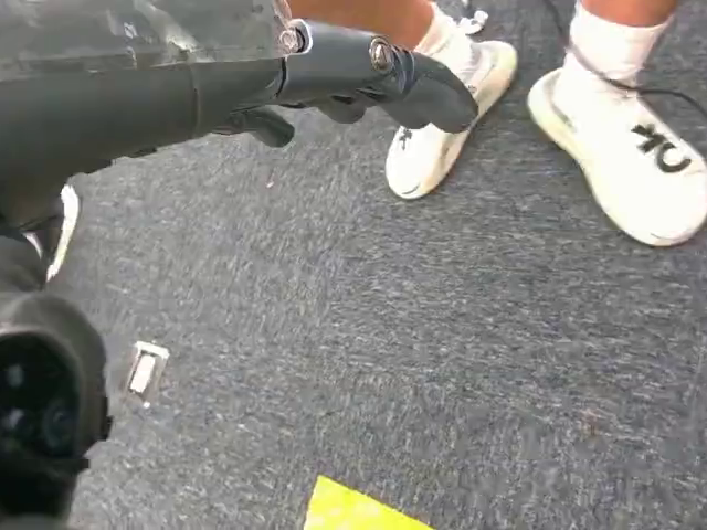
how much deeper in the frame is the spot at pixel 243,332 than the spot at pixel 684,308
A: 17.0 centimeters
B: 33.9 centimeters
C: 67.5 centimeters
B
What depth does the camera see the spot at pixel 598,509 at?
A: 148.2 centimeters
B: 72.9 centimeters
C: 51.1 centimeters
D: 103.9 centimeters
C
What distance is the spot at pixel 191,463 from the camera at?
A: 340.4 centimeters
B: 168.5 centimeters
C: 83.4 centimeters
C
Estimate the distance from the camera to the spot at pixel 168,346.
A: 786.8 centimeters
B: 391.6 centimeters
C: 97.0 centimeters
D: 194.9 centimeters
C
